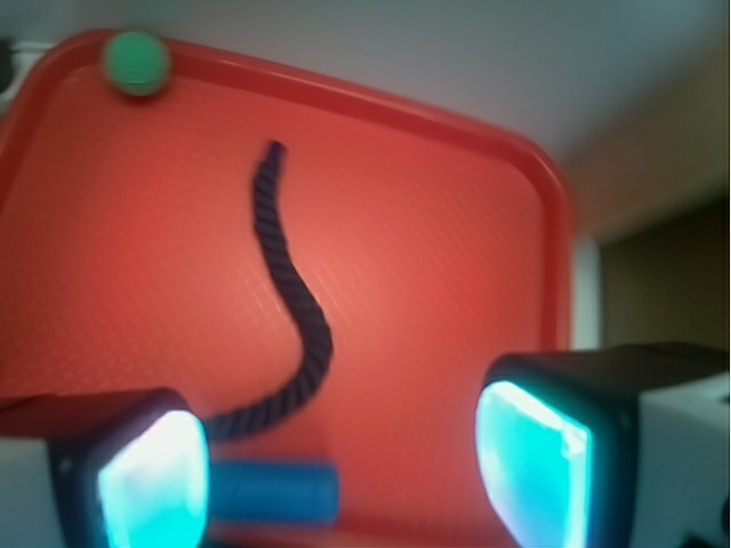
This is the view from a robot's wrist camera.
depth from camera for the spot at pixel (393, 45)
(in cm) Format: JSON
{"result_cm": 24.4}
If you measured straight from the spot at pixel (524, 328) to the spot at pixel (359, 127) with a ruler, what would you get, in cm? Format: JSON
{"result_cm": 19.1}
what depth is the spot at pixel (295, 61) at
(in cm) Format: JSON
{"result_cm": 25.9}
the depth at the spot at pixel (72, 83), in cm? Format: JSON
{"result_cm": 24.5}
